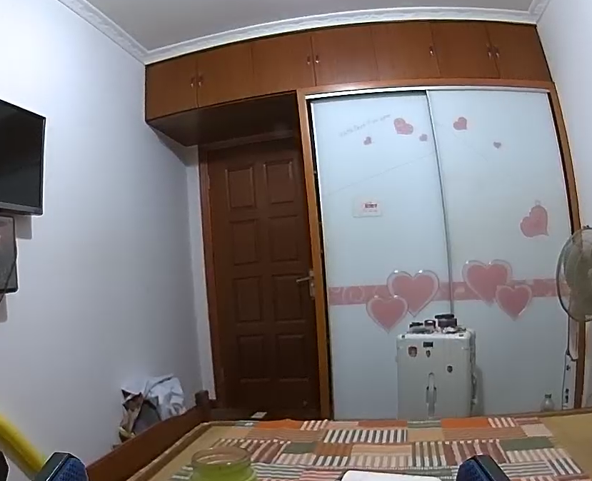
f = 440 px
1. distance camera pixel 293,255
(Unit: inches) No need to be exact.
Its depth is about 123in.
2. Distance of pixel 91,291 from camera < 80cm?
No
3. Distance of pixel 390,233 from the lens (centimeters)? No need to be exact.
It's 242cm away.
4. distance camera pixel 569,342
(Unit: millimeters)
1874mm.
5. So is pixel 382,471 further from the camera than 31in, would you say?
Yes
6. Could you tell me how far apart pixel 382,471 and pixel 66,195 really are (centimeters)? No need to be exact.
About 176cm.
